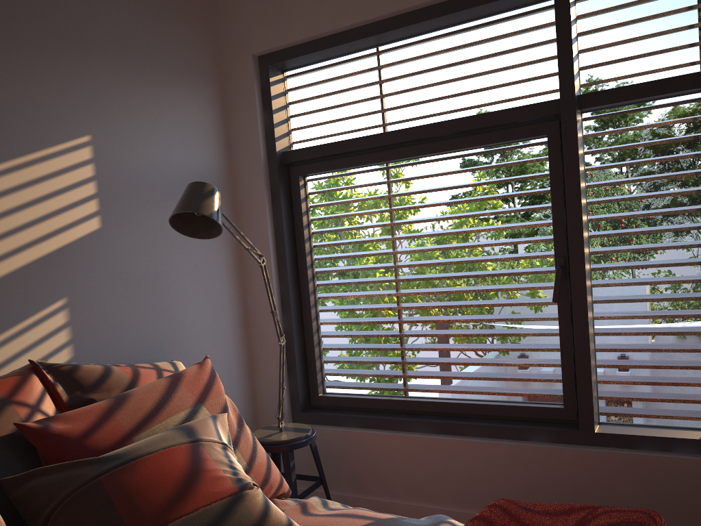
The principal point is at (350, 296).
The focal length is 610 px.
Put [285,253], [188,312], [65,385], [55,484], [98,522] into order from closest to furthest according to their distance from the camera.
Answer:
[98,522]
[55,484]
[65,385]
[188,312]
[285,253]

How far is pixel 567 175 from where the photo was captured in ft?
8.09

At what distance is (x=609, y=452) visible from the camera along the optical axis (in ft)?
8.04

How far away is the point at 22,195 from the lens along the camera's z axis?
7.23ft

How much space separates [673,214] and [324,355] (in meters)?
1.79

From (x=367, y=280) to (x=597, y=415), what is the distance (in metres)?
1.25

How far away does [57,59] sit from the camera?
2.35m

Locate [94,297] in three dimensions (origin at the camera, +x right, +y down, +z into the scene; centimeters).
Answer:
(-104, 0, 245)

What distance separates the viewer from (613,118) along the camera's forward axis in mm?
2472

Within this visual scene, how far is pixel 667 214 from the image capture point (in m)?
2.41

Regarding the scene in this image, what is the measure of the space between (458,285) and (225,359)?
1.24 meters

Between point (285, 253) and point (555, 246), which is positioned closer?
point (555, 246)

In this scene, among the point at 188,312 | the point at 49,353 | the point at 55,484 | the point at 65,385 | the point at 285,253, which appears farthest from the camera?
the point at 285,253

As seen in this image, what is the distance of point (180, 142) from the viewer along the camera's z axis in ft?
9.51

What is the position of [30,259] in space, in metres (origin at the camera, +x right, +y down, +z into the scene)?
(-1.17, -0.13, 2.22)

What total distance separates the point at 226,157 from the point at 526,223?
1.57 meters

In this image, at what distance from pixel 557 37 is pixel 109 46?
185cm

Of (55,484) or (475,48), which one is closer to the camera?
(55,484)

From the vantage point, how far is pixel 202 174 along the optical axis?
3023 millimetres

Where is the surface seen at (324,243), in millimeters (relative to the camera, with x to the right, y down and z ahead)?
(-140, -280, 3210)

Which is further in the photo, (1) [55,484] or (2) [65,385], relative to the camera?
(2) [65,385]

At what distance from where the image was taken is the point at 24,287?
219 centimetres

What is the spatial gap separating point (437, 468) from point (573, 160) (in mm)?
1492
